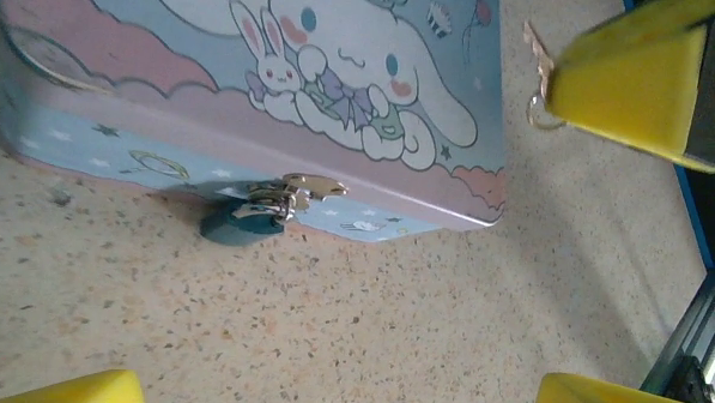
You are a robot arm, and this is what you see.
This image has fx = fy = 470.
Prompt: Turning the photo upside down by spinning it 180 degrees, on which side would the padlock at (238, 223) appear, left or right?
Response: right

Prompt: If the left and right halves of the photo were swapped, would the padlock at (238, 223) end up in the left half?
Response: no

